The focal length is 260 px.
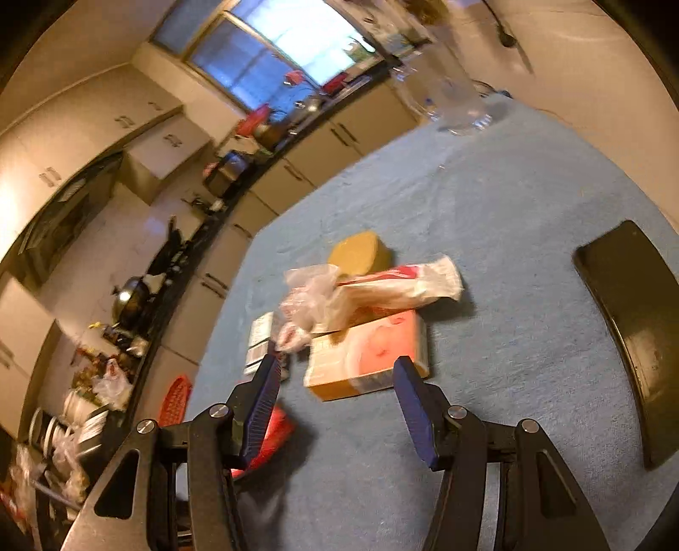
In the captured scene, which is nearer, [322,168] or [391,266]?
[391,266]

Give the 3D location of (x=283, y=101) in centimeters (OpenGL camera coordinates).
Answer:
(-39.6, 146.9, -158.5)

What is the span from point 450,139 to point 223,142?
212.8 cm

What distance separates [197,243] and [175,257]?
0.521ft

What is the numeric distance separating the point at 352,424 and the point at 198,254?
123.8 cm

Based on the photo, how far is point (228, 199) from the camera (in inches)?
64.21

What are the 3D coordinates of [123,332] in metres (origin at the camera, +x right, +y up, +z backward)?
(-0.964, -0.183, -0.887)

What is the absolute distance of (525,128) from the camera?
22.8cm

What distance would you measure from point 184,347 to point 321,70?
6.372 ft

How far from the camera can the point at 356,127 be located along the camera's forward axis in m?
1.19

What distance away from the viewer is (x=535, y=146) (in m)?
0.20

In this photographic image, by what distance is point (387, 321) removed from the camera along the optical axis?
0.650 feet

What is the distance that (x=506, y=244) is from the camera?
7.19 inches

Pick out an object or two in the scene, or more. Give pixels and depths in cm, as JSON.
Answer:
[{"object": "crumpled plastic bag", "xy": [309, 301], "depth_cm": 22.5}, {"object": "white packet", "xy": [407, 281], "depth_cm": 18.9}, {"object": "orange box", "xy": [369, 356], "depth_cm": 19.0}]

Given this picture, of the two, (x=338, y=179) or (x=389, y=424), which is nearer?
(x=389, y=424)

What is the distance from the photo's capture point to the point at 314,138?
4.182 feet

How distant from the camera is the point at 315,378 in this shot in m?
0.21
